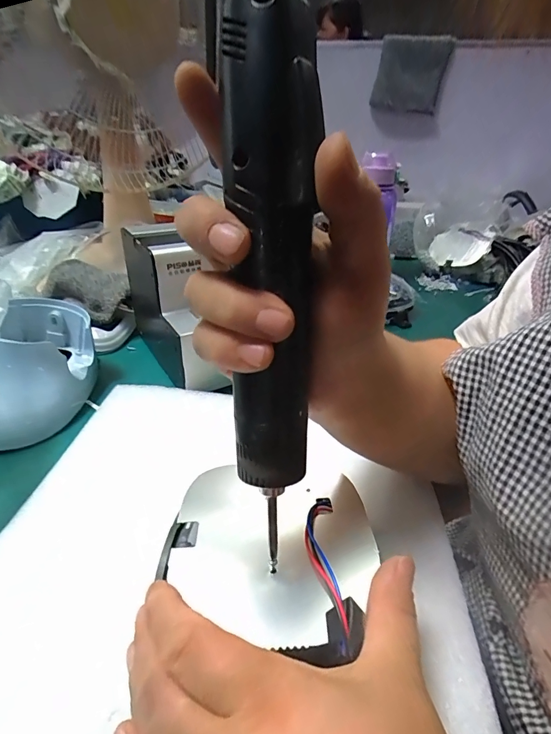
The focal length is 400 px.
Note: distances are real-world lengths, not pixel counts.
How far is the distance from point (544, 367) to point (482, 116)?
3.205 ft

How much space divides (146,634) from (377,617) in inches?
4.01

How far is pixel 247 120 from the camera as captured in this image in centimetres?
15.4

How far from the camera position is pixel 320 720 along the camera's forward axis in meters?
0.14

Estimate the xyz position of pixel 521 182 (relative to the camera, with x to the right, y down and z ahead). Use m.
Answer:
(0.592, -0.444, 0.957)

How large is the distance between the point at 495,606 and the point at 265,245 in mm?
265

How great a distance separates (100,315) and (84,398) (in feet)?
0.48

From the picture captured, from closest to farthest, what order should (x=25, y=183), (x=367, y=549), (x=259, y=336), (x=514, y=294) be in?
(x=259, y=336) → (x=367, y=549) → (x=514, y=294) → (x=25, y=183)

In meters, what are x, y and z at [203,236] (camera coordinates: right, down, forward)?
(-0.027, -0.048, 0.147)

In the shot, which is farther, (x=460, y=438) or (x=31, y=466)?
(x=31, y=466)

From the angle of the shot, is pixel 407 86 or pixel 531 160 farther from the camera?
pixel 531 160

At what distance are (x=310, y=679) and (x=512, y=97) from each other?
1.18m

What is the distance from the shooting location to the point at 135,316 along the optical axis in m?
0.54

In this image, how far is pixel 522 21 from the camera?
87.0cm

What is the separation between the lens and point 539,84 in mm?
906

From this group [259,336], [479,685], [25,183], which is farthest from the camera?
[25,183]

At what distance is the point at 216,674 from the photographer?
0.484 ft

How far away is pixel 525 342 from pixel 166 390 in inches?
12.53

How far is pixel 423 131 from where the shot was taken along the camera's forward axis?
2.891ft

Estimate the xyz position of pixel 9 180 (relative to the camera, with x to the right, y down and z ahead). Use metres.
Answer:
(-0.482, -0.338, 0.723)

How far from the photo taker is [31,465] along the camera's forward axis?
0.35m

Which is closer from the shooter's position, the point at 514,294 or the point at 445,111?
the point at 514,294

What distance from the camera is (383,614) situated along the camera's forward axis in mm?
178
